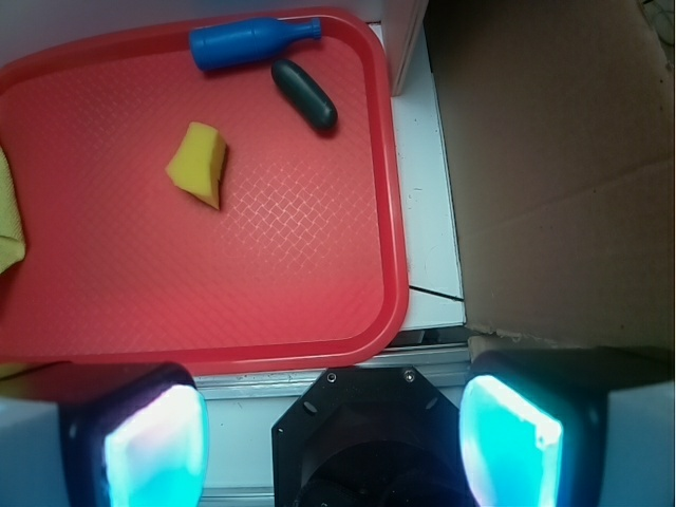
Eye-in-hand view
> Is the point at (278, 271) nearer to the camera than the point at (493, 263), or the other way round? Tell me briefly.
Going with the point at (493, 263).
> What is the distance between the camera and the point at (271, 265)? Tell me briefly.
Close to 31.2 cm.
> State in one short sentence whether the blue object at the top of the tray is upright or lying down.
The blue object is lying on its side.
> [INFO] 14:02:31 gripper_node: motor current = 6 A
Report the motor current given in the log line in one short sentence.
The motor current is 6 A.
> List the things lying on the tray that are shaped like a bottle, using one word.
Bottle
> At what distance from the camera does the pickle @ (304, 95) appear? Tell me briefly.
Somewhere near 29.9 cm.
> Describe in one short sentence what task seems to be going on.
A robot gripper seems to be getting ready to pick up items from a tray.
